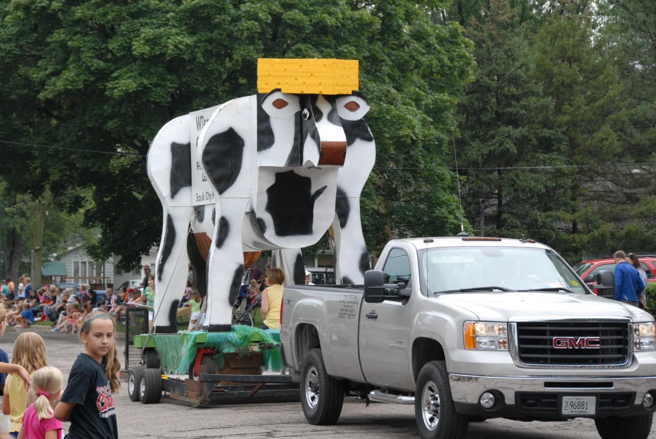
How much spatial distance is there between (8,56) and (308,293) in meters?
17.9

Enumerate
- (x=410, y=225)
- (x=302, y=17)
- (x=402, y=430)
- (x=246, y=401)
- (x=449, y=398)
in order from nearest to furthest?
(x=449, y=398) < (x=402, y=430) < (x=246, y=401) < (x=302, y=17) < (x=410, y=225)

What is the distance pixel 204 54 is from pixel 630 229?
69.1 ft

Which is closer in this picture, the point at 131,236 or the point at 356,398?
the point at 356,398

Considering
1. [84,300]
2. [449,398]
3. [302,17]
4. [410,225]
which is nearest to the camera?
[449,398]

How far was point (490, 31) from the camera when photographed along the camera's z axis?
44.0 meters

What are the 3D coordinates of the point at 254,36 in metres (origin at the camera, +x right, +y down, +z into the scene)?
(-1.89, -4.70, 26.11)

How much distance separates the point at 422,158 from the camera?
30.7 metres

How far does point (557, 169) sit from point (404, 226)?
13.1m

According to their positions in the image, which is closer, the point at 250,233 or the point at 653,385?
the point at 653,385

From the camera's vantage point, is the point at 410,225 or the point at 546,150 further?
the point at 546,150

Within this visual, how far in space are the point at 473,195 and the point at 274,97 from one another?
30781mm

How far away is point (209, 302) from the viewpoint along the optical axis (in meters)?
13.2

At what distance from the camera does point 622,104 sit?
42.8m

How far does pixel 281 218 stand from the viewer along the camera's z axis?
13906mm

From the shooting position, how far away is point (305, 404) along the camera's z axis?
1128 centimetres

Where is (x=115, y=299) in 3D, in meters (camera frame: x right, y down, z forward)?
(-6.90, 2.60, 32.94)

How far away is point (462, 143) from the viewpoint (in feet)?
142

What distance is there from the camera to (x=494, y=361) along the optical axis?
8312 mm

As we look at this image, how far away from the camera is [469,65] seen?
3112 centimetres

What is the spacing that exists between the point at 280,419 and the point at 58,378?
20.1 feet

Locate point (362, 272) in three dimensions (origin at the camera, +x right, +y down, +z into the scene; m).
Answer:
(0.48, 0.73, 13.99)

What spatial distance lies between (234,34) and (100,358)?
68.1 feet
